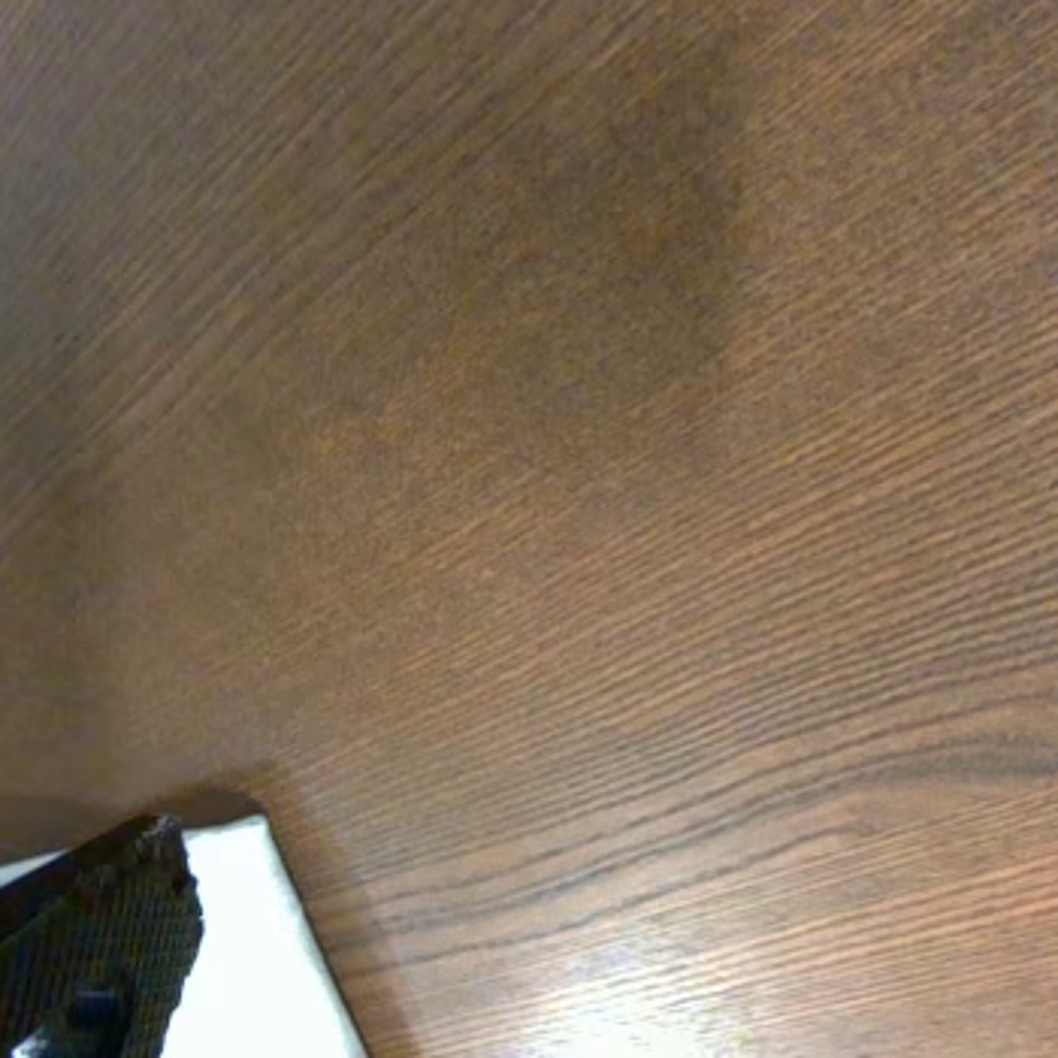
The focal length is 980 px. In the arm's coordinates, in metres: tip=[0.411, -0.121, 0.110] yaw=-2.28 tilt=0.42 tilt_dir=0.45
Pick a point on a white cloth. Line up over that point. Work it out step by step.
White cloth: at (264, 1008)
Spot straight below the gripper: (868, 543)
Gap right in the image ~ -0.185 m
Gap up in the image ~ -0.184 m
Image right, in the arm's axes = (cos(yaw), sin(yaw)) = (cos(-2.28), sin(-2.28)) = (-0.651, -0.759)
Image up, in the arm's axes = (-sin(yaw), cos(yaw)) = (0.759, -0.651)
Move = gap right * image right + gap up * image up = -0.185 * (-0.651, -0.759) + (-0.184) * (0.759, -0.651) = (-0.019, 0.260) m
New position = tip + move = (0.411, -0.121) + (-0.019, 0.260) = (0.392, 0.139) m
Distance to move = sqrt((-0.019)**2 + 0.260**2) = 0.261 m
Lined up already (within 0.02 m)? 0.261 >= 0.02, so no
